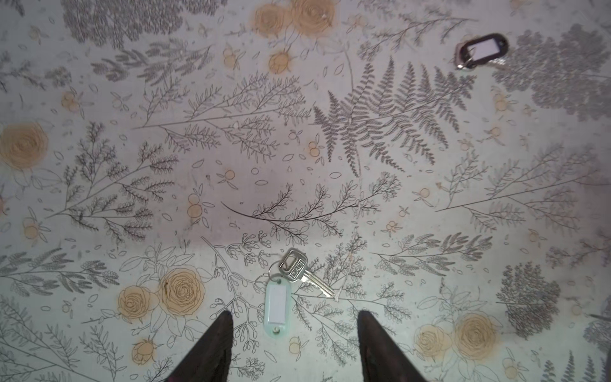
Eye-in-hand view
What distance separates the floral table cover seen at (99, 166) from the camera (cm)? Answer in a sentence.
Measured from the camera, the floral table cover seen at (99, 166) is 19 cm away.

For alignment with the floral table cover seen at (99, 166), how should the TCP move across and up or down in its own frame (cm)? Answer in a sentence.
Aligning the claw with the floral table cover seen at (99, 166) in the gripper frame takes 17 cm left and 3 cm up.

